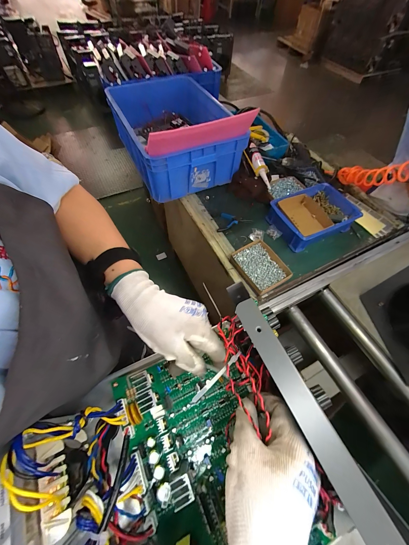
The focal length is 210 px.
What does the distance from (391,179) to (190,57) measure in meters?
1.035

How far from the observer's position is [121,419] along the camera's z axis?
0.251 metres

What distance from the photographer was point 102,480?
0.223 meters

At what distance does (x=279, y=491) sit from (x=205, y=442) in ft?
0.418

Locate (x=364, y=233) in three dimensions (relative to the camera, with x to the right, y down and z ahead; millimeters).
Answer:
(642, -157, 852)

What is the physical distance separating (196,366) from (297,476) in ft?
0.413

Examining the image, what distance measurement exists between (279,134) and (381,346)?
99.9 centimetres

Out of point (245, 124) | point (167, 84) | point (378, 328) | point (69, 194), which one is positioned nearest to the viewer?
point (69, 194)

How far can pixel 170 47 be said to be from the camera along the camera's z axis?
3.448 ft

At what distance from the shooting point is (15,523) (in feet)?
0.545

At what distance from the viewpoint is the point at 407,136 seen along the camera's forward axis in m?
0.689

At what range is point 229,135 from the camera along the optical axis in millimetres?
752

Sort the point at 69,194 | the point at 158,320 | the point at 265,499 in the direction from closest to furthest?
the point at 265,499 → the point at 158,320 → the point at 69,194

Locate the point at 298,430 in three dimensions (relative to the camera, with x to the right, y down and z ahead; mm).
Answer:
(83, 140, 189)

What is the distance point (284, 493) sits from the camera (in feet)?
0.497

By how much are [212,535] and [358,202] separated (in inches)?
45.70

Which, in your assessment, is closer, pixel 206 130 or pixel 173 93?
pixel 206 130

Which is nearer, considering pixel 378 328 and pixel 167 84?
pixel 378 328

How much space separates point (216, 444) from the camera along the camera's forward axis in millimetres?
257

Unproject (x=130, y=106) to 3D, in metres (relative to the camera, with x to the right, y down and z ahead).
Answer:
(-0.358, -0.799, 1.024)

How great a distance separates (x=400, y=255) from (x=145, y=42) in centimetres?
161.8

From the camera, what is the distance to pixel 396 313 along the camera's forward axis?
593 millimetres

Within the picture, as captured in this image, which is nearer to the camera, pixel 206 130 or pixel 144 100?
pixel 206 130
